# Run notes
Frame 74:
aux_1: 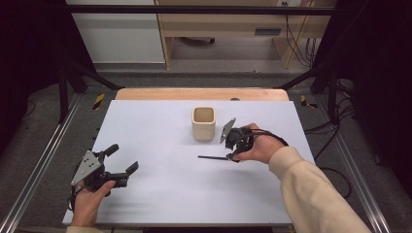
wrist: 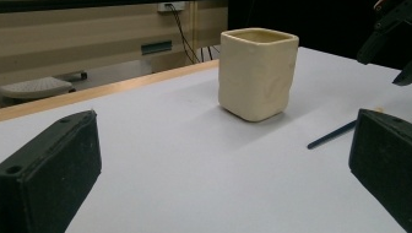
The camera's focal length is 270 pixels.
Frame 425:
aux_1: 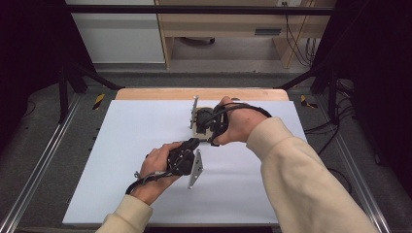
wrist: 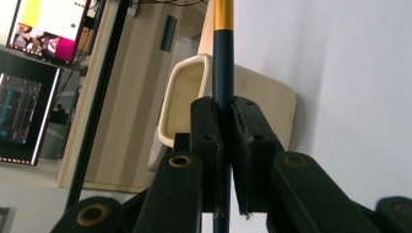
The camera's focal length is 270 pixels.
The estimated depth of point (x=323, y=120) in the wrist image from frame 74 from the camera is 37 centimetres.
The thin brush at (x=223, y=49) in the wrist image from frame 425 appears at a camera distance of 9 centimetres.
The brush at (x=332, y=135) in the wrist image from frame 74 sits 33 centimetres from the camera.
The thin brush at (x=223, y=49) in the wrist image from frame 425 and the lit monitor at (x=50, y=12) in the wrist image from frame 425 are 177 centimetres apart.
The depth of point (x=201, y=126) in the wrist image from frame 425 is 8 centimetres.
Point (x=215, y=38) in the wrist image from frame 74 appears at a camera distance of 184 centimetres.
